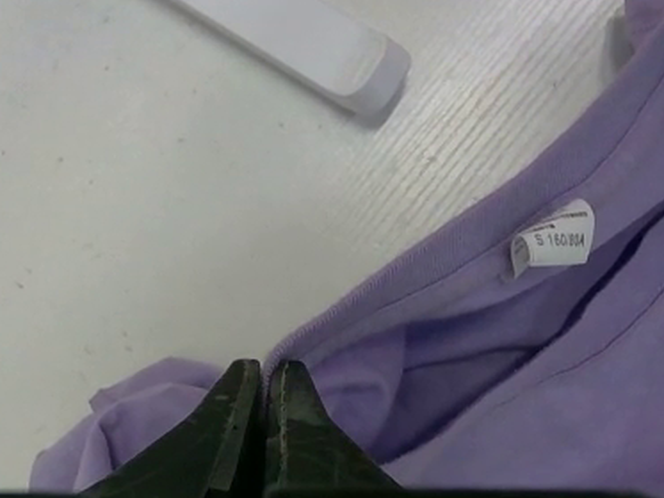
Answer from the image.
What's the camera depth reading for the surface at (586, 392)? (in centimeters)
23.8 centimetres

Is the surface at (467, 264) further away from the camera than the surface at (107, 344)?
No

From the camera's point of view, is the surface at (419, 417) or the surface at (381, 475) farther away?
The surface at (419, 417)

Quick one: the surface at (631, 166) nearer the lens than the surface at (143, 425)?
Yes

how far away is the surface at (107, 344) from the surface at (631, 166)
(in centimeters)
21.8 centimetres

